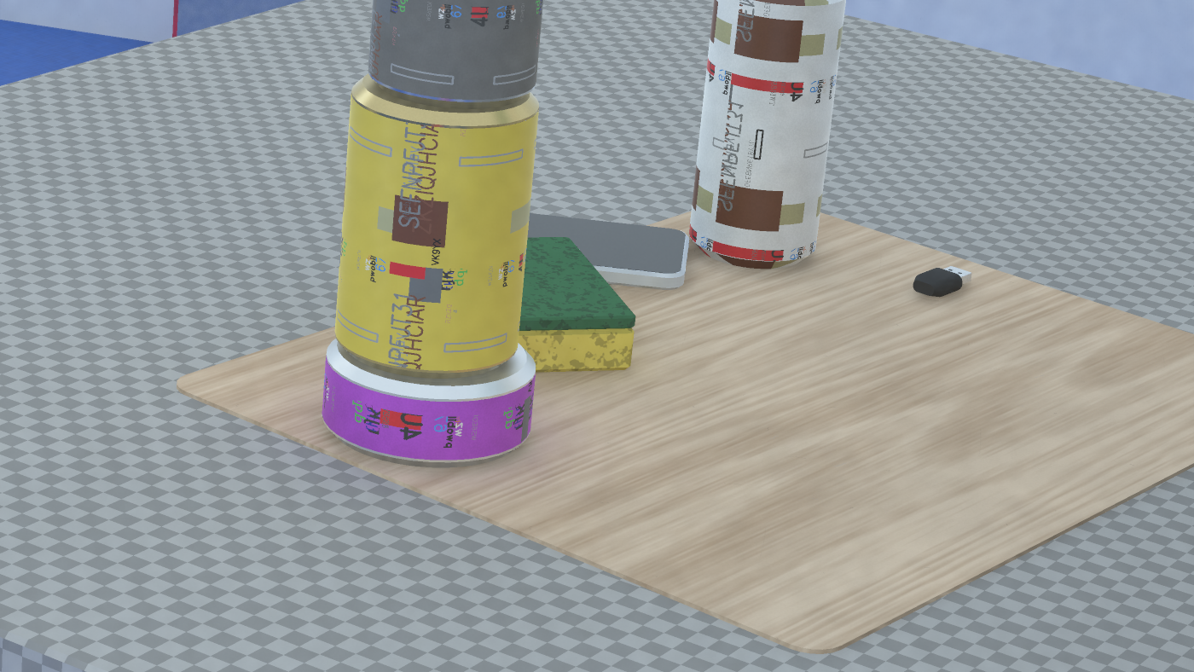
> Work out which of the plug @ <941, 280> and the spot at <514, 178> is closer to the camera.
The spot at <514, 178>.
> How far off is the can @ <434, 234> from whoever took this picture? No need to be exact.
About 1.3 m.
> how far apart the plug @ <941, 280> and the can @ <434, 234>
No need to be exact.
About 0.4 m.
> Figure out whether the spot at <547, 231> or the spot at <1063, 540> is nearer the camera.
The spot at <1063, 540>.
